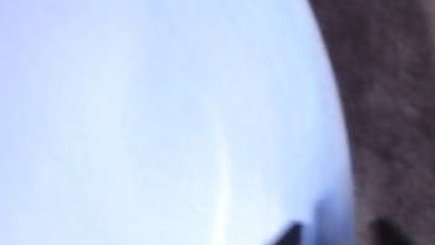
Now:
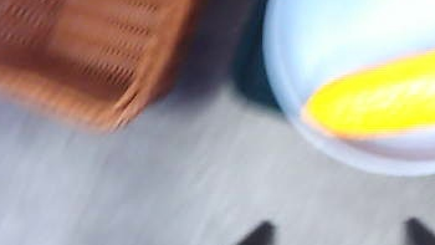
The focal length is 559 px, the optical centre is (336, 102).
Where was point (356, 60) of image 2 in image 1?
out of view
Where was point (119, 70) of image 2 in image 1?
out of view
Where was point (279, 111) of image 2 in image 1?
out of view
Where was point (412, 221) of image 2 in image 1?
on the gripper
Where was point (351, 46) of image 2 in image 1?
out of view
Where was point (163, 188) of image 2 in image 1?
out of view
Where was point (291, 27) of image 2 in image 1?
out of view
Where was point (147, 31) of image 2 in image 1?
out of view
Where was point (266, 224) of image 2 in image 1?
on the gripper
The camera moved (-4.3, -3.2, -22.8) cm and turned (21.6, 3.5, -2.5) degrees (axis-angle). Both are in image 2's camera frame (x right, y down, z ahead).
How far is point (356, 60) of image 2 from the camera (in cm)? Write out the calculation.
In image 1: out of view, so can't triangulate
Estimated depth ≈ 38.0 cm
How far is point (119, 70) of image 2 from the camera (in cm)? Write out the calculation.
In image 1: out of view, so can't triangulate
Estimated depth ≈ 43.9 cm
